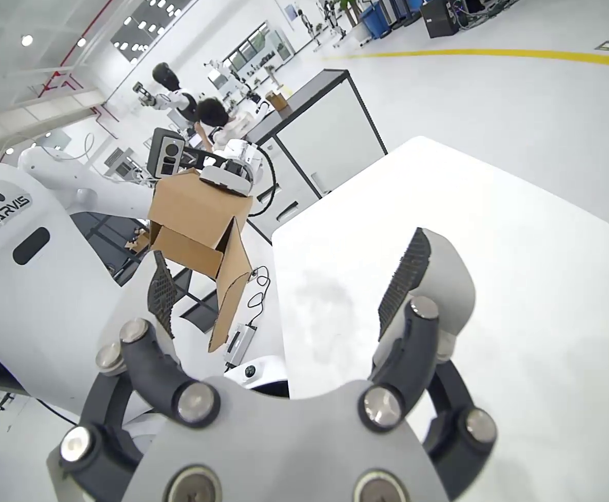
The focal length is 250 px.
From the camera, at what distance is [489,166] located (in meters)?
0.540

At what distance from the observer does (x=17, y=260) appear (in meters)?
0.274

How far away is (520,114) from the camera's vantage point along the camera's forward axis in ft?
4.641

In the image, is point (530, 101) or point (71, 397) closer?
point (71, 397)

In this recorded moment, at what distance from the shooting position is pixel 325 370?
48.0 cm

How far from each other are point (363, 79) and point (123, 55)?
5866 mm

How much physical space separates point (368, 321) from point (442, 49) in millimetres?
3475

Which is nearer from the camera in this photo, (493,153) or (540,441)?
(540,441)

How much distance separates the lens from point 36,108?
4.282 metres

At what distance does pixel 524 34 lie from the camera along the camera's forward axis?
6.119ft

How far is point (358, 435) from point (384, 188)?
0.717 metres

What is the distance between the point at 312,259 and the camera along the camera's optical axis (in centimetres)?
70.0

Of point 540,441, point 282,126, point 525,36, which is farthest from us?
point 525,36

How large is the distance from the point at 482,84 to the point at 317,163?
1742mm

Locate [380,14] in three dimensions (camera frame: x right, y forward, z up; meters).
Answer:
(1.335, 3.973, 4.142)

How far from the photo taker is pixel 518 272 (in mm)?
390

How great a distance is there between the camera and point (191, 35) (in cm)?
492.1

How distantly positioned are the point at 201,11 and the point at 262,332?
22.156 ft

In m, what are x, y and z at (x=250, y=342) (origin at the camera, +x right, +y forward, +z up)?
(-0.344, 1.479, -0.557)

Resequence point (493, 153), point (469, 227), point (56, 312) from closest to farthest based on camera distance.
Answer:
point (56, 312), point (469, 227), point (493, 153)

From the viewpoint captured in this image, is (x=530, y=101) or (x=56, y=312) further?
(x=530, y=101)

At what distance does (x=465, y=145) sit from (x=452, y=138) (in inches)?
6.19

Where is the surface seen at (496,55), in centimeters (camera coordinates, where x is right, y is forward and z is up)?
(161.3, 191.3, 163.3)
